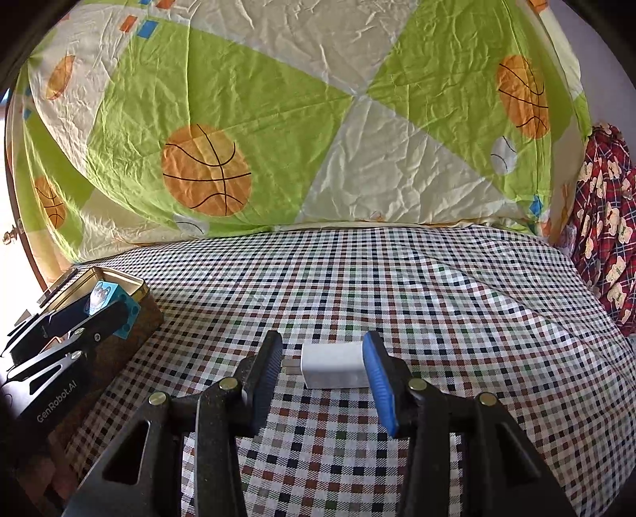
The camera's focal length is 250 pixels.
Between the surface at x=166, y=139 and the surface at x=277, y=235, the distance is 9.9 inches.
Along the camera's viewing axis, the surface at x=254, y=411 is 2.7 inches out.
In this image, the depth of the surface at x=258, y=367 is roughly 3.4 inches.
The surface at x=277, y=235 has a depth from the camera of 15.7 inches.
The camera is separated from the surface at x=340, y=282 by 10.9 inches.
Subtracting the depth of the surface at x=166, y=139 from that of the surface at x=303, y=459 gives -6.4 inches.
